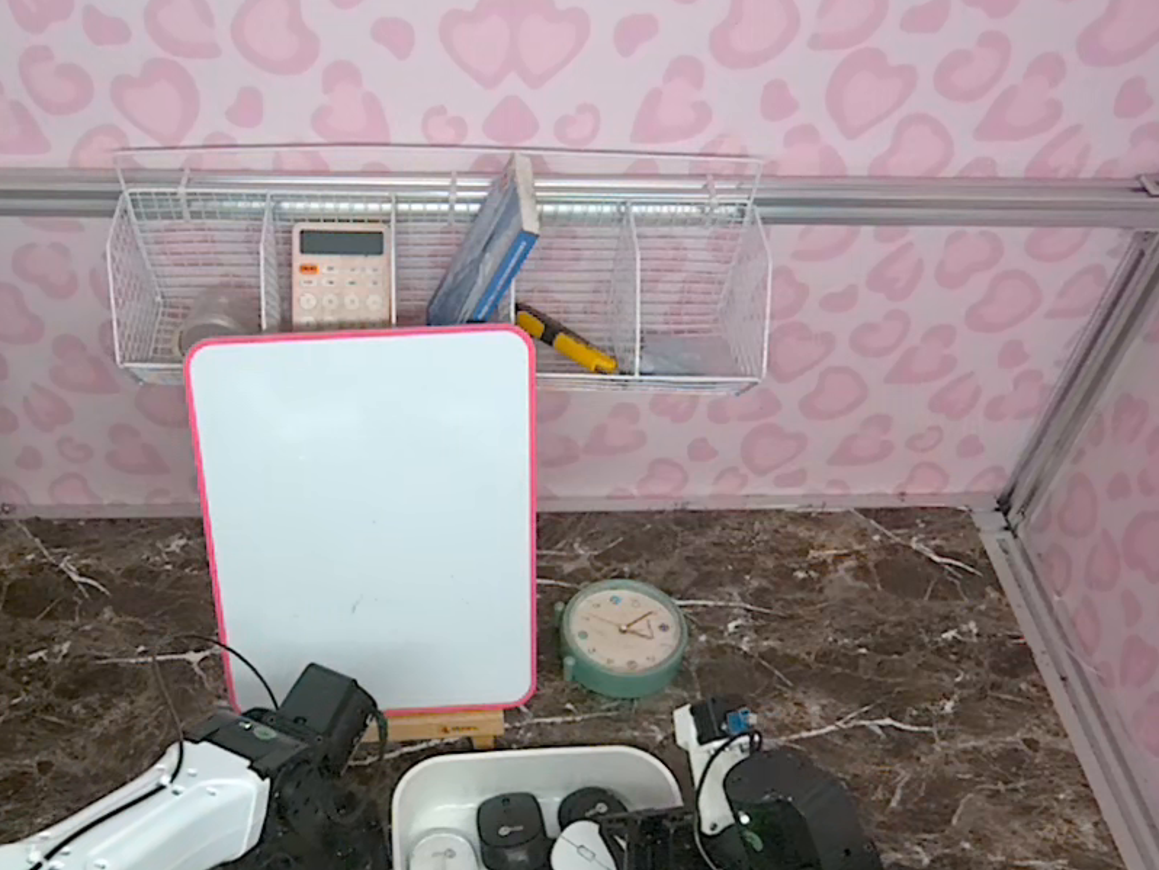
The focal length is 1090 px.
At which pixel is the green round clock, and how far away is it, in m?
(622, 638), 1.083 m
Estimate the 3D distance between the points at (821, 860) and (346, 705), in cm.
32.3
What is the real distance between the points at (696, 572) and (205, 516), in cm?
54.5
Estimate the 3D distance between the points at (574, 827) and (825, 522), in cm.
52.2
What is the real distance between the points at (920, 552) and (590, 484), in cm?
36.8
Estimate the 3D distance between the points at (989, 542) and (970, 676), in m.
0.212
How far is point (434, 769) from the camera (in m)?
0.942
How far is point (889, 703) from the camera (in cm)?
105.8
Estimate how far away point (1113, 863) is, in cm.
95.5
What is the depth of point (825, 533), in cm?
121.3
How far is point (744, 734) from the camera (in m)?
0.737
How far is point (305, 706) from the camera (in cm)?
74.3
